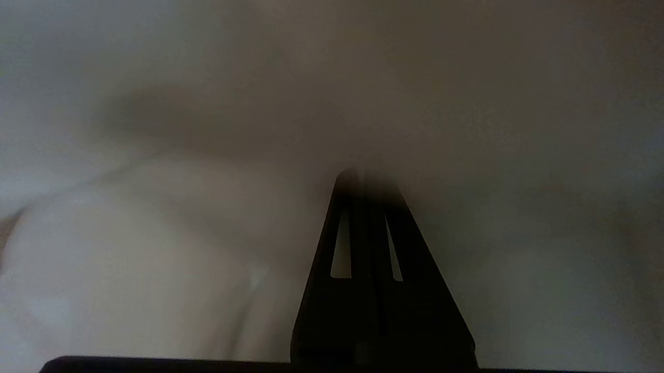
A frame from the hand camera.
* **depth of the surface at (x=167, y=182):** 12.4 cm
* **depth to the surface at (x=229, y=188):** 12.3 cm
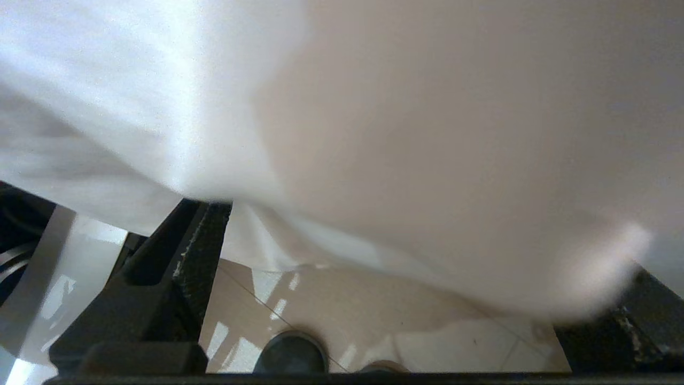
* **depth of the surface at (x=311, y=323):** 60.3 cm
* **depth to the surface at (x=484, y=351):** 57.9 cm
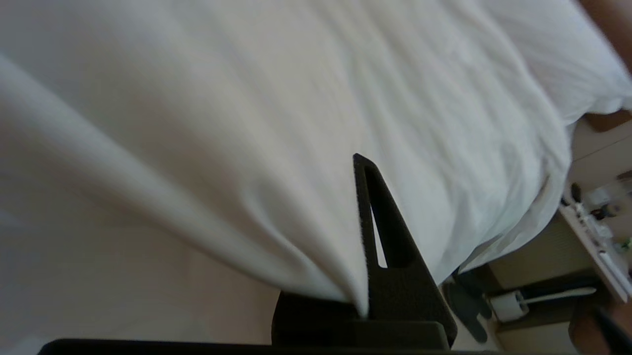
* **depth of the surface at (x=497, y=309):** 174.6 cm
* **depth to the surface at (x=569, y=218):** 135.8 cm
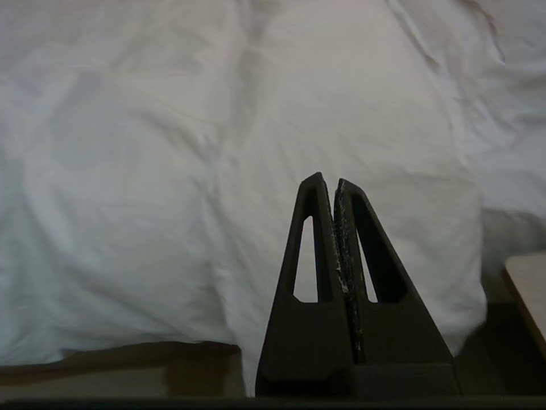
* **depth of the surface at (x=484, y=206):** 46.0 cm
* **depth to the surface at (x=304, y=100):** 45.3 cm
